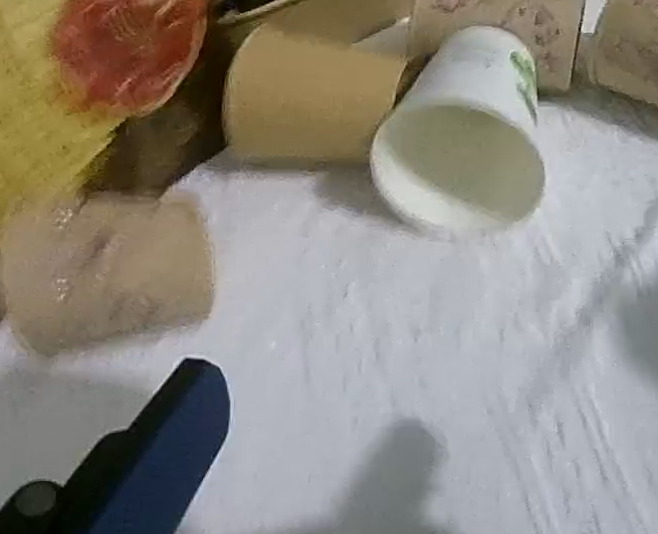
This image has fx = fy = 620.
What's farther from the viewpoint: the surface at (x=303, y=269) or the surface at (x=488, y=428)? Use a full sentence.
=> Seen from the camera, of the surface at (x=303, y=269) and the surface at (x=488, y=428) the further one is the surface at (x=303, y=269).
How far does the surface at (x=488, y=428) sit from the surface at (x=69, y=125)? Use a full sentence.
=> The estimated distance from the surface at (x=488, y=428) to the surface at (x=69, y=125) is 9.1 in.
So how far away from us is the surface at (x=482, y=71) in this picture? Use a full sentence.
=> The distance between the lens and the surface at (x=482, y=71) is 9.4 in.
